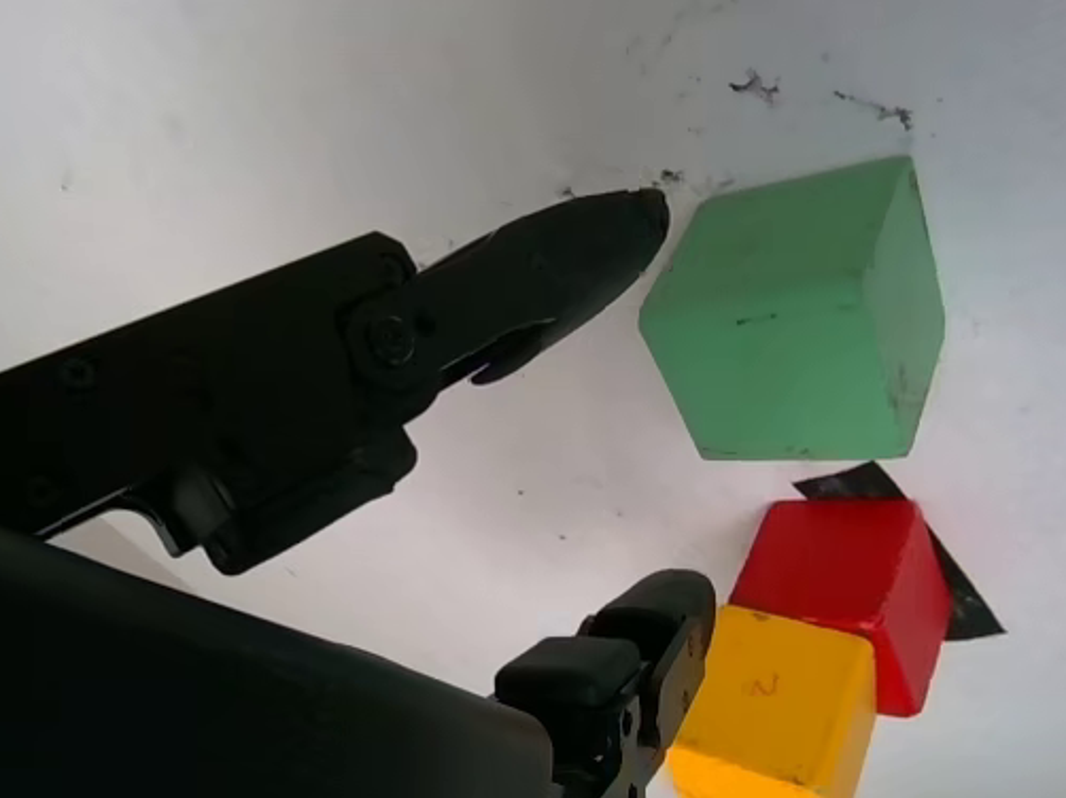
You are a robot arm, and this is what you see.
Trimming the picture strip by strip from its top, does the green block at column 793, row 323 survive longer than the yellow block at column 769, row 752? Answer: No
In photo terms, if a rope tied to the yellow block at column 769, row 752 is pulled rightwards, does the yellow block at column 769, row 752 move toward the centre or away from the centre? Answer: Away from the centre
